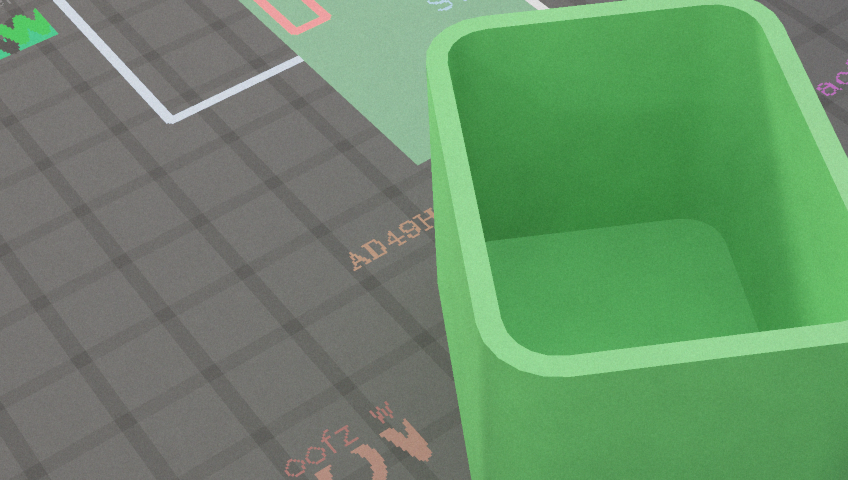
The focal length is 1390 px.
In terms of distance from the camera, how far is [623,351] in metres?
0.27

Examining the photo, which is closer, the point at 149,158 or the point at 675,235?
the point at 675,235

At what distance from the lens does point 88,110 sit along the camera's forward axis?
0.45 metres

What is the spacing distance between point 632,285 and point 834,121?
9.6 cm

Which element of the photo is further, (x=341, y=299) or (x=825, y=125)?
(x=341, y=299)

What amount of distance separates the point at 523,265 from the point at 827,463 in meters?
0.11

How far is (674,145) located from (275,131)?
129 millimetres

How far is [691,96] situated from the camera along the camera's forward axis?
36.4 cm

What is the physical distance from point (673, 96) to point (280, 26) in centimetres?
16.1

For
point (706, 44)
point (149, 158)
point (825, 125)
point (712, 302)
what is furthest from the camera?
point (149, 158)

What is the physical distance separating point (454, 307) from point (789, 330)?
8.8 cm

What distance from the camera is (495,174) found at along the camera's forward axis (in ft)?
1.23

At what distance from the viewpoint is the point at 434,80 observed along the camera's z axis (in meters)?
0.33

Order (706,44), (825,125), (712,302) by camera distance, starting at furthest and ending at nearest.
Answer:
1. (712,302)
2. (706,44)
3. (825,125)

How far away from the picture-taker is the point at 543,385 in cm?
26.8

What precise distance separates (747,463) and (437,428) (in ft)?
0.29

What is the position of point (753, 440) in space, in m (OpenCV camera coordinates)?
(0.069, 0.042, 0.289)

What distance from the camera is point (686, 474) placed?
296 millimetres

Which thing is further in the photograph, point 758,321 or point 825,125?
point 758,321

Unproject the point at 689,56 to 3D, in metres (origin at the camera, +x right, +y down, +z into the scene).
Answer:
(0.068, -0.047, 0.354)

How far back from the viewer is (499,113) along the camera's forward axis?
360 mm

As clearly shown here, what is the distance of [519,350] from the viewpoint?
0.27 metres

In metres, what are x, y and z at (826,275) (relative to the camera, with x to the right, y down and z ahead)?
(0.090, 0.008, 0.310)
